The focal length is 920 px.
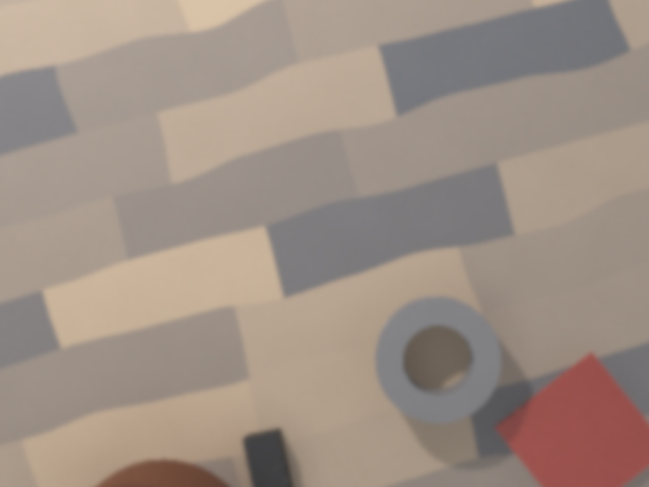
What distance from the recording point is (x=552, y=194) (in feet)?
1.42

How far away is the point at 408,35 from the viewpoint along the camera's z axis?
0.44 meters

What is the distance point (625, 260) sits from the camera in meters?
0.43

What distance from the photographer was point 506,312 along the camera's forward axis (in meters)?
0.43

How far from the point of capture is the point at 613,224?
1.412 ft

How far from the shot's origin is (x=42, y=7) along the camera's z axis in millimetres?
452

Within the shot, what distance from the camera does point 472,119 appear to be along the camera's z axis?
0.44m

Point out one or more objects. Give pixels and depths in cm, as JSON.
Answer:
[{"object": "block", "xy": [272, 485], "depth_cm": 42.9}, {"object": "tile", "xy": [581, 438], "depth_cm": 42.7}]
